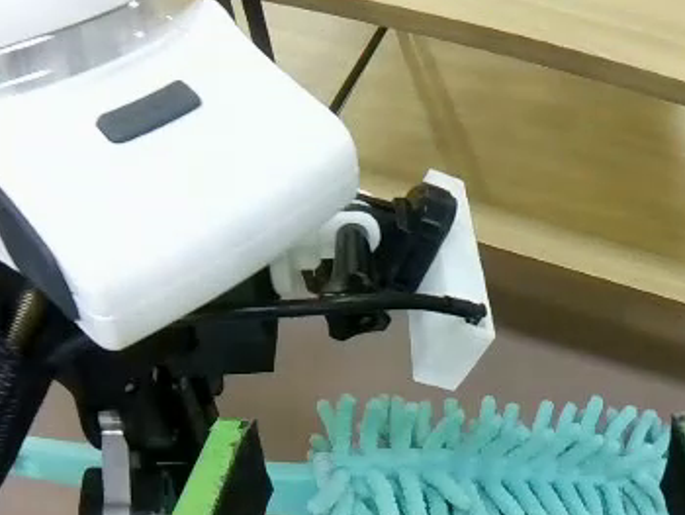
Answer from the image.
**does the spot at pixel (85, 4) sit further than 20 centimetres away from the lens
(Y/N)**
N

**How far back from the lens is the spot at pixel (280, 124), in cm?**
13.4 centimetres

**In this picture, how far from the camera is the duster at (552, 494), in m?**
0.275 metres

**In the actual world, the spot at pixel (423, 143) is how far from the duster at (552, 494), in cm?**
28.2 centimetres

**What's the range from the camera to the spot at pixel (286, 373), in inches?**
23.3 inches

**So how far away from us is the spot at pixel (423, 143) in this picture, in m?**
0.491 metres

